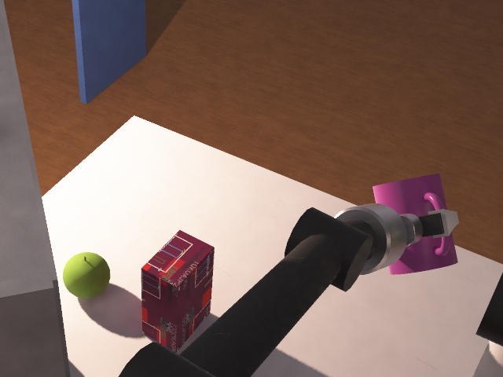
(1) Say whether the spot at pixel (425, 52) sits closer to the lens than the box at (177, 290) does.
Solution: no
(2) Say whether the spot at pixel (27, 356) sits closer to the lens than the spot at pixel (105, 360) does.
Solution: yes
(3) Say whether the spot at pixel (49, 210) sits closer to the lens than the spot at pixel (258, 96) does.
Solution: yes
